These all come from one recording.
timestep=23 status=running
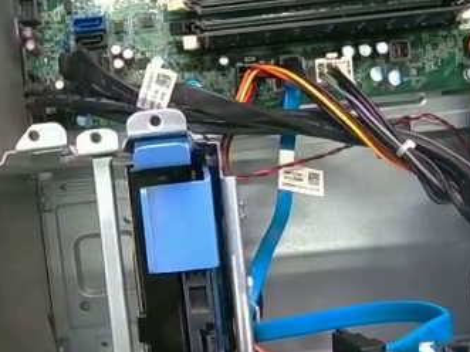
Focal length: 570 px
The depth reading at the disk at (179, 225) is 16.6 cm.
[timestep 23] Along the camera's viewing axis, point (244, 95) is 26.7 cm out.
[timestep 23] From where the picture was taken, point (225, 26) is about 29.4 cm away.
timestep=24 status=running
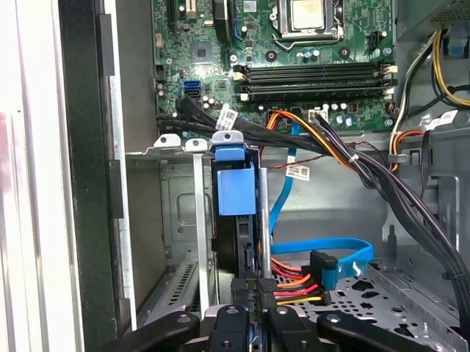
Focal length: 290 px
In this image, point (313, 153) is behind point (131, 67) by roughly 4.0 cm.
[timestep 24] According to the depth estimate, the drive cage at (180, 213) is 31.9 cm from the camera.
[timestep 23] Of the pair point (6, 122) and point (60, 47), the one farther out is point (60, 47).
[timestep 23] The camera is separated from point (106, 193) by 16.7 cm.
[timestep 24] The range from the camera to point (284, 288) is 17.1 cm.
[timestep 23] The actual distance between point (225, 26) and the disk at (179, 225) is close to 15.7 cm.
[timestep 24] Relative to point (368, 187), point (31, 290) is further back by 8.4 cm.
